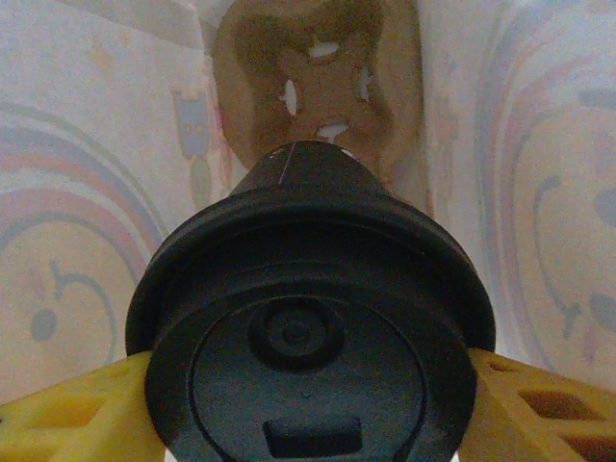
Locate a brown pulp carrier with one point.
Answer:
(318, 86)

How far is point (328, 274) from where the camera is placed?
0.210 feet

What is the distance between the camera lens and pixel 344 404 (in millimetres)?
78

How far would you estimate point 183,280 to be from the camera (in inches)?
3.01

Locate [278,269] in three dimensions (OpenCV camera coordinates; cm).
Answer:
(-0.4, 0.6, 6.5)

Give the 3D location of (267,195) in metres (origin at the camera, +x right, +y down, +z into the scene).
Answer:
(-0.007, -0.007, 0.073)

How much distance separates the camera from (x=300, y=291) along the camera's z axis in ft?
0.210

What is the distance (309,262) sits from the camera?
66 mm

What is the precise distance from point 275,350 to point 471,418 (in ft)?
0.147

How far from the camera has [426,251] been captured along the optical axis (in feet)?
0.251

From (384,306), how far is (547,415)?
39 mm

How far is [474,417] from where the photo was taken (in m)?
0.079

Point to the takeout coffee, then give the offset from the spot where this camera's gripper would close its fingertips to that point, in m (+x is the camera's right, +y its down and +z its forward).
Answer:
(310, 317), offset (0.000, -0.019, -0.023)

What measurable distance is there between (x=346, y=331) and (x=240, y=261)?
0.078 ft

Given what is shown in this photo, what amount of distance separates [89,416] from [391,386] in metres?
0.058

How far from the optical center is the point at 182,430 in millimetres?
79
